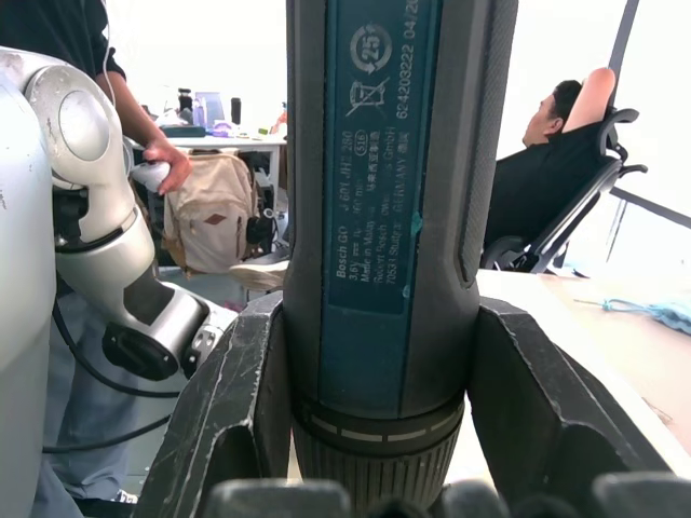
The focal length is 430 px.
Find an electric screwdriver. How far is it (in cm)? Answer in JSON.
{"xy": [396, 91], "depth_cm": 6.0}
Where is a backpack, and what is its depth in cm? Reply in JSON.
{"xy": [207, 215], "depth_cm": 124.7}
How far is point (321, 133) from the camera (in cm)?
6.4
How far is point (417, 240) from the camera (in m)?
0.07
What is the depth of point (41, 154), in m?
0.20
